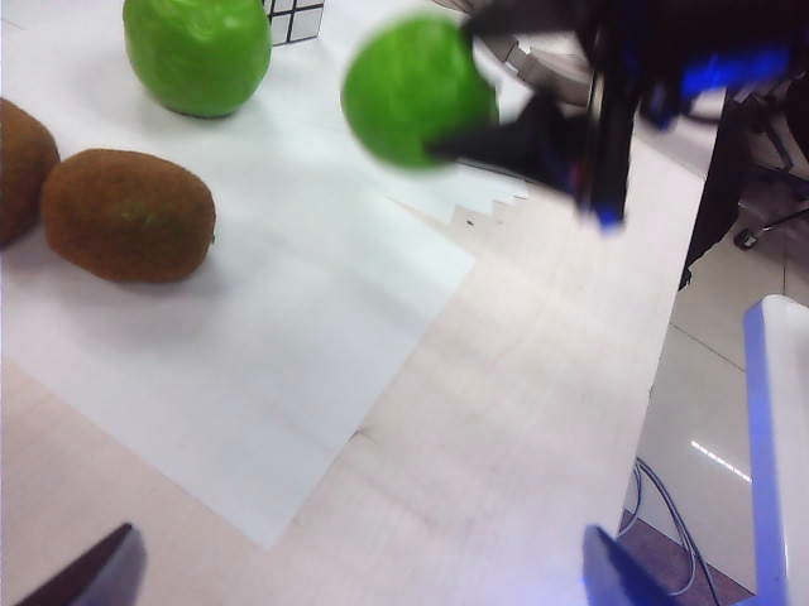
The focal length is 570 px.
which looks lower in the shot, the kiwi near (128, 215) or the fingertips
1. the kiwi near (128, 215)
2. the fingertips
2
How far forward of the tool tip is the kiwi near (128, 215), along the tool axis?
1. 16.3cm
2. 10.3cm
1
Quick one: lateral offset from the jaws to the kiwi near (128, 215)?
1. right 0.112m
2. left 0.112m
2
